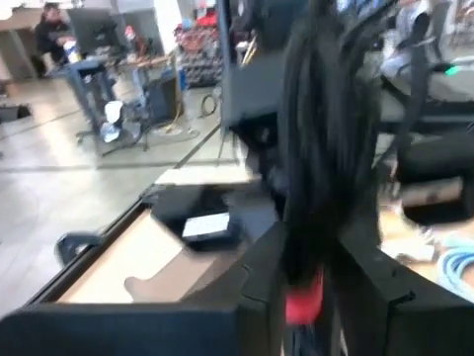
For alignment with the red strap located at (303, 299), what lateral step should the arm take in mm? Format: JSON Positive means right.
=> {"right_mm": -1}
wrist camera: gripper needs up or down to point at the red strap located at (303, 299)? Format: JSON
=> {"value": "down"}
